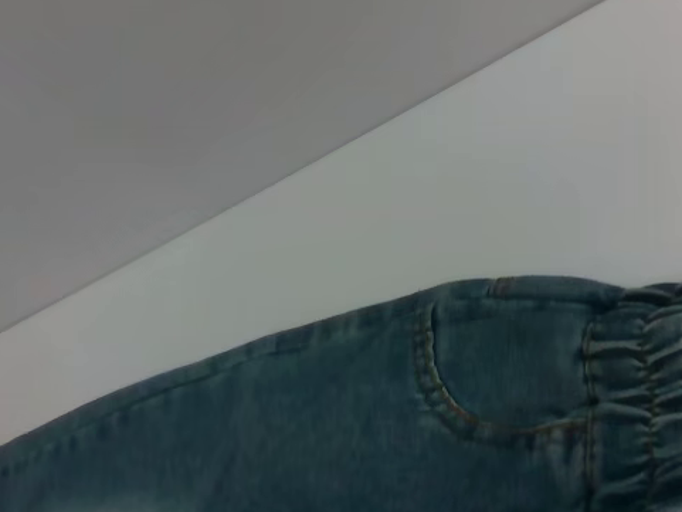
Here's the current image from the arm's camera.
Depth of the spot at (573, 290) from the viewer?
34.8 centimetres.
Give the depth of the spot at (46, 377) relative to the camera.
60.1 centimetres.
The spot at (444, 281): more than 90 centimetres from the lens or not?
No.
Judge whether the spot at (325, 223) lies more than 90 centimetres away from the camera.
No.
